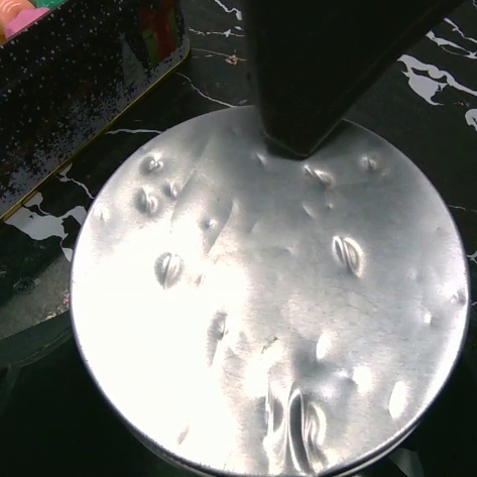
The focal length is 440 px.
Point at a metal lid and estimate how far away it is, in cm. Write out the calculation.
Pixel: (271, 282)
Edges: (72, 291), (468, 291)
Size in pixels = 468 − 72 = 396 px
Physical size ≈ 7.7 cm
Distance = focal length × physical size / size in pixels = 440 × 7.7 / 396 = 8.6 cm
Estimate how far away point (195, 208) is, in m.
0.094
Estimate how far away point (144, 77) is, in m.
0.186
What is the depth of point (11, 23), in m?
0.187
